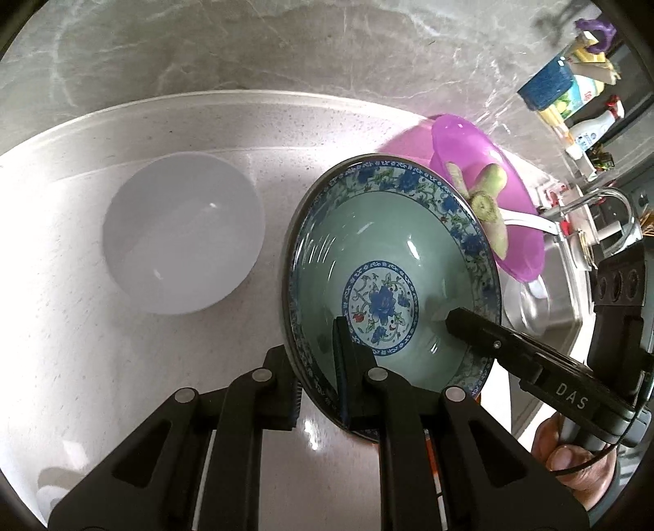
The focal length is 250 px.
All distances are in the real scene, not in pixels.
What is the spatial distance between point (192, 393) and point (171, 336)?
0.323 ft

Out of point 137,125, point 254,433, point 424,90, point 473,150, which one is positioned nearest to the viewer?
point 254,433

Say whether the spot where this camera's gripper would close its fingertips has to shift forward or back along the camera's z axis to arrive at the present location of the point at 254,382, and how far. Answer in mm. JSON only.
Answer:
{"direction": "back", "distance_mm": 59}

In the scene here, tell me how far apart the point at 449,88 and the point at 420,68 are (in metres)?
0.046

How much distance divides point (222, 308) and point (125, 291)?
7.5 cm

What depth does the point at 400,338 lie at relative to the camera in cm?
13.9

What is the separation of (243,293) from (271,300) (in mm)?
20

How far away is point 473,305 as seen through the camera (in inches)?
5.60

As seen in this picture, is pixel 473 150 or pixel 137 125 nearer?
pixel 137 125

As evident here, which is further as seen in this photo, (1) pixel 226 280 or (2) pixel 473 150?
(2) pixel 473 150

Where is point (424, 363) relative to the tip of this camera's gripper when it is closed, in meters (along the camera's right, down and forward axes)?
(0.062, 0.026, 0.003)

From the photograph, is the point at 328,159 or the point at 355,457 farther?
the point at 328,159

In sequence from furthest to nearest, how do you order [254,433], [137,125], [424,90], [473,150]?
[473,150], [424,90], [137,125], [254,433]

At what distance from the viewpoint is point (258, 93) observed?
0.501 ft

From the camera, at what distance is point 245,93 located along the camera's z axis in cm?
14.9

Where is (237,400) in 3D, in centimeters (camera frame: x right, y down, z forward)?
(-2.4, 4.0, 6.2)

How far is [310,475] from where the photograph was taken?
138 millimetres

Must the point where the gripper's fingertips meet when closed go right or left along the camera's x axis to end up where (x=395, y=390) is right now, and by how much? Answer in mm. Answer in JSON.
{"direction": "right", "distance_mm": 23}

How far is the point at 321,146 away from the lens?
21.6 centimetres

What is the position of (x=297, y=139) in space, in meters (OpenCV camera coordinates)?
(-0.020, -0.108, 0.200)

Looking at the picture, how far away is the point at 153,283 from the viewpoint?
0.147 meters

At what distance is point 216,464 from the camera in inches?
1.55

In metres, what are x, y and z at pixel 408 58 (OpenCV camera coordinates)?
(0.069, -0.162, 0.141)

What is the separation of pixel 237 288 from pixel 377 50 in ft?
0.670

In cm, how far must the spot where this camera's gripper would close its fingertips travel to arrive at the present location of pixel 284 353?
4.1

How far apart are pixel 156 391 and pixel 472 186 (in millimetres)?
366

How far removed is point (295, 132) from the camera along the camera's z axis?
0.191 metres
